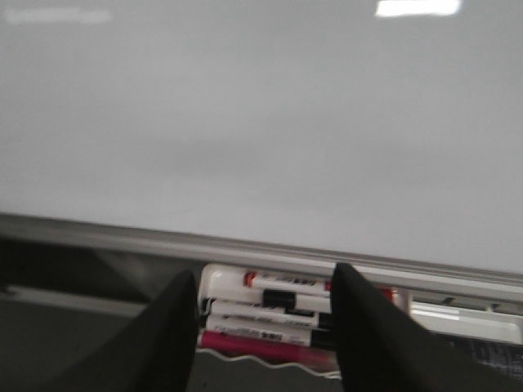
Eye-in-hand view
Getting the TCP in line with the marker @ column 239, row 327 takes 2.2 cm to the left and 18.9 cm down.
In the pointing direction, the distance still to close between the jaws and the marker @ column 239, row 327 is 21.4 cm.
